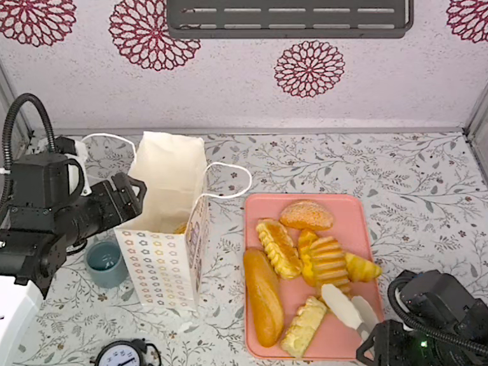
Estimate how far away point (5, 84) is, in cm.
113.5
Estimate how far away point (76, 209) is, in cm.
62.6
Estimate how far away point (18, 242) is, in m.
0.512
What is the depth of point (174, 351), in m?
0.881
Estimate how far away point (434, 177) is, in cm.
115.1
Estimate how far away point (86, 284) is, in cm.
96.6
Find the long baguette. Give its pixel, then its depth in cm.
(266, 289), 89.8 cm
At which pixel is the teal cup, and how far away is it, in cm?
(104, 262), 96.8 cm
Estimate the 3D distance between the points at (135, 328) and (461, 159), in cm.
87.5
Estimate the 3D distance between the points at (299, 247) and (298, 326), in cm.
18.2
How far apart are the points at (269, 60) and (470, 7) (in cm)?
44.7
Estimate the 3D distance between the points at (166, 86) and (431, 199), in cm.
69.1
